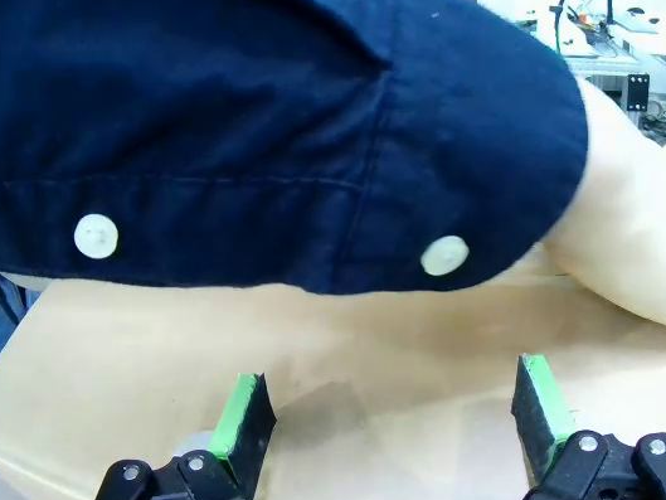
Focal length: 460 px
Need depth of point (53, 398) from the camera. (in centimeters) 17.2 cm.
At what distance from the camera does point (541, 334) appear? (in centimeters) 17.1 cm.
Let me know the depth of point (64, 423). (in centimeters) 16.2 cm.
